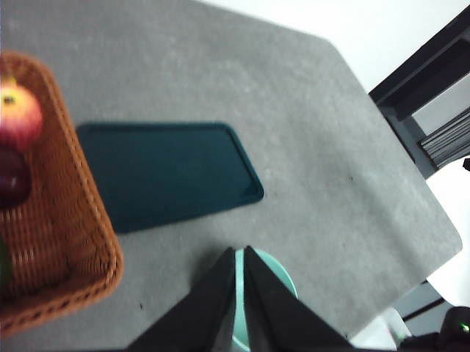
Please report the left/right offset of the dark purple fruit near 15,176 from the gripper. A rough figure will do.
Approximately 0.21 m left.
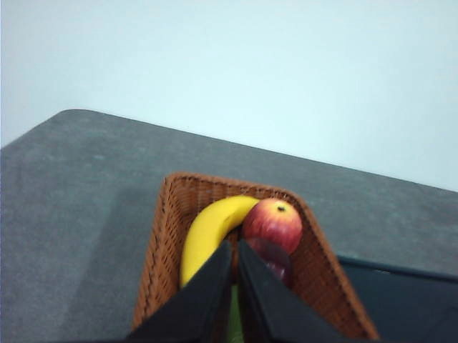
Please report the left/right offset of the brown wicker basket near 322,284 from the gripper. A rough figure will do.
Approximately 0.09 m right.
